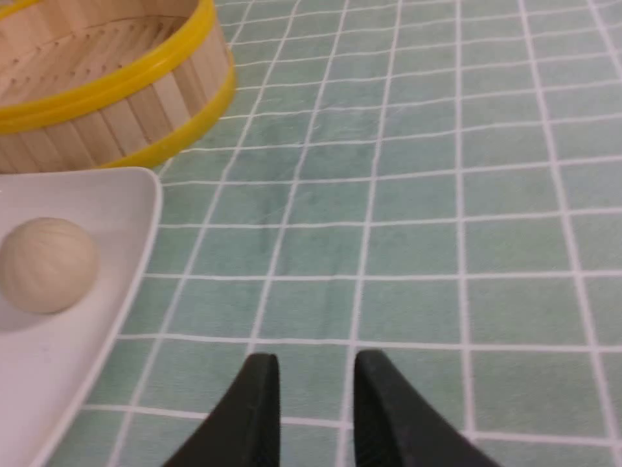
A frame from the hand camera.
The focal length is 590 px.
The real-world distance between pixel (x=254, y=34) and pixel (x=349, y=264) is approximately 30.4cm.
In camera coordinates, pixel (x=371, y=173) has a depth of 35.1cm.
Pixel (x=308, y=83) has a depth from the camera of 44.4cm.
